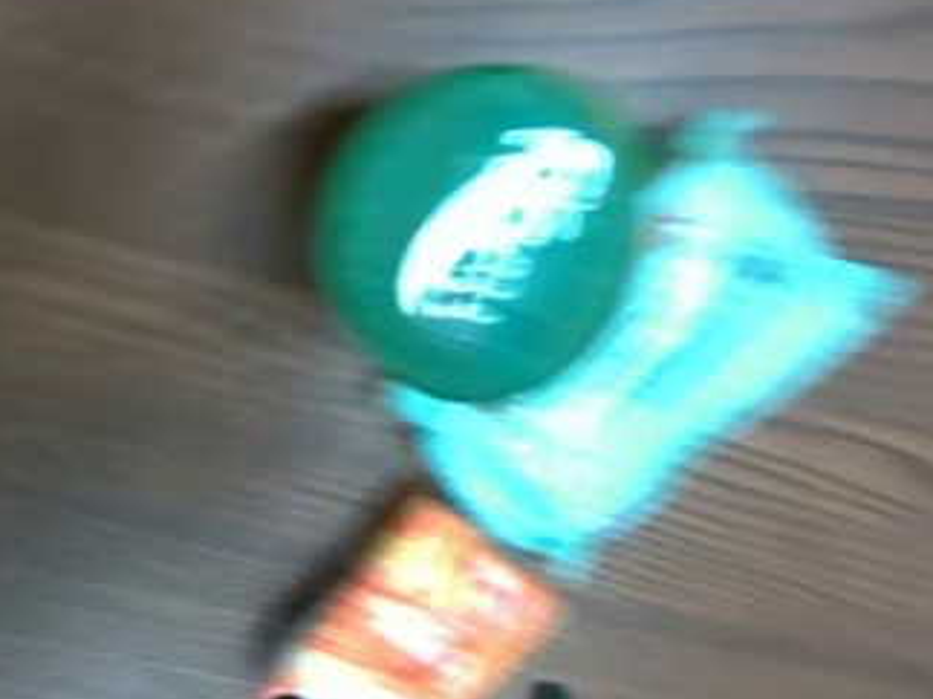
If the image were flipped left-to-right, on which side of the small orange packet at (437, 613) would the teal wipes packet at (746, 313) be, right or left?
Left
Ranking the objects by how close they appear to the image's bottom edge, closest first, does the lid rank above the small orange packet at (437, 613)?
No
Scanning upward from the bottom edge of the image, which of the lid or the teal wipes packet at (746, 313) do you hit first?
The teal wipes packet
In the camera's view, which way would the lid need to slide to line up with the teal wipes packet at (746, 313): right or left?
Right
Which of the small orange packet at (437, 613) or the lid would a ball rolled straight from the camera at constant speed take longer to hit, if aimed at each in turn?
The small orange packet
